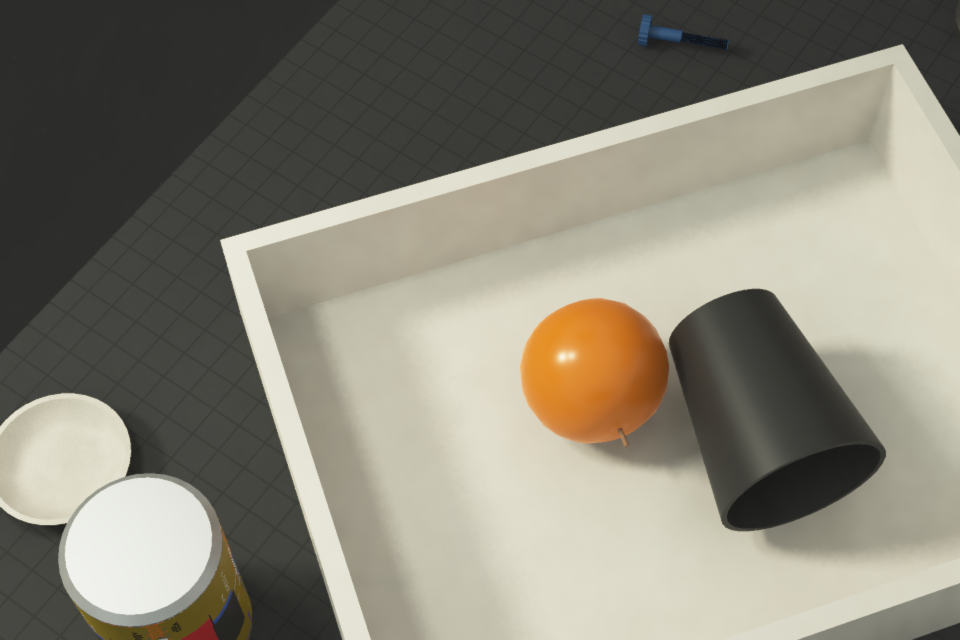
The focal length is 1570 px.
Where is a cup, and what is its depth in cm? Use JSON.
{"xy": [768, 413], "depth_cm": 76.7}
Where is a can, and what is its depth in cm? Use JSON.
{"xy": [153, 564], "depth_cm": 70.5}
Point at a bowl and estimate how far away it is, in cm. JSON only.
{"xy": [59, 456], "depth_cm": 84.9}
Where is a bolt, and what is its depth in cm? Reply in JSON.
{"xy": [676, 35], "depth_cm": 98.1}
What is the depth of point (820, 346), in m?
0.880
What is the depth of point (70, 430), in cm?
85.7
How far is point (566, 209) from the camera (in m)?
0.902
